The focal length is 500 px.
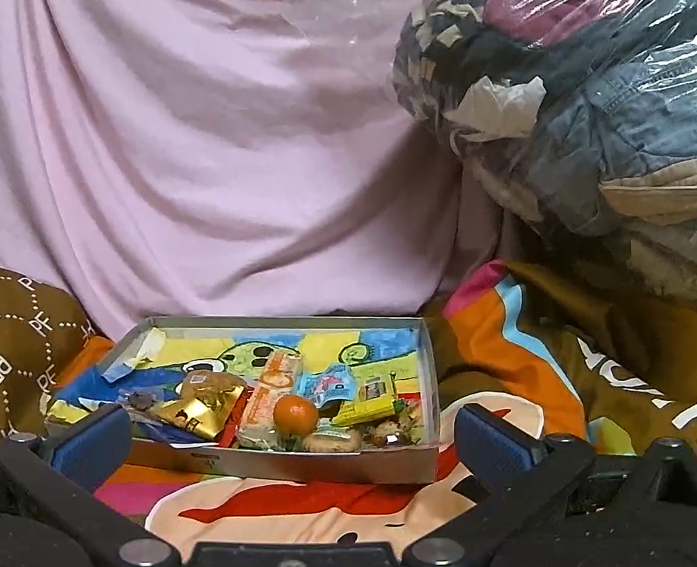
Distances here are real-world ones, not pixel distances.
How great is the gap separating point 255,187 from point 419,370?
33.1 cm

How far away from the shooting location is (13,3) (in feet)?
1.855

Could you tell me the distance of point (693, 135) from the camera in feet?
1.131

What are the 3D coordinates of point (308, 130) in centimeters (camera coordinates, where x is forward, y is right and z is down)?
(69.2, -5.5, -21.9)

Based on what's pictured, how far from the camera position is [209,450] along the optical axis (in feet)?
1.216

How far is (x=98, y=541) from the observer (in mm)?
54

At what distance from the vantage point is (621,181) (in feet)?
1.307

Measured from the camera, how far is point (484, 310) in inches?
20.94

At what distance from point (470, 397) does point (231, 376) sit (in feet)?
0.761

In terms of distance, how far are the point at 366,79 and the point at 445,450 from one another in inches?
20.71

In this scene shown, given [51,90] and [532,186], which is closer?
[532,186]

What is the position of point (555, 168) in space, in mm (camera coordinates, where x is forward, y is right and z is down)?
(455, 206, -112)

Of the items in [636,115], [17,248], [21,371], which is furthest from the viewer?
[17,248]

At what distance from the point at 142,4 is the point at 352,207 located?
45.0 cm

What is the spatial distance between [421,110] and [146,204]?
0.387 m

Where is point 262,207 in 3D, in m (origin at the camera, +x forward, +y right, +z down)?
(0.658, -0.114, -0.101)

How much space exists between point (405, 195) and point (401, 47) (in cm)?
24.4

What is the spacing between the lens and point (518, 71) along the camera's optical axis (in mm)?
439

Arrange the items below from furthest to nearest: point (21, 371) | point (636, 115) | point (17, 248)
point (17, 248) → point (21, 371) → point (636, 115)

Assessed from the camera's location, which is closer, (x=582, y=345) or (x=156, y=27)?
(x=582, y=345)

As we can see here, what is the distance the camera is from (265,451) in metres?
0.397

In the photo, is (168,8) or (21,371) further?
(168,8)

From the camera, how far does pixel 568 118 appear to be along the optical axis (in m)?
0.429
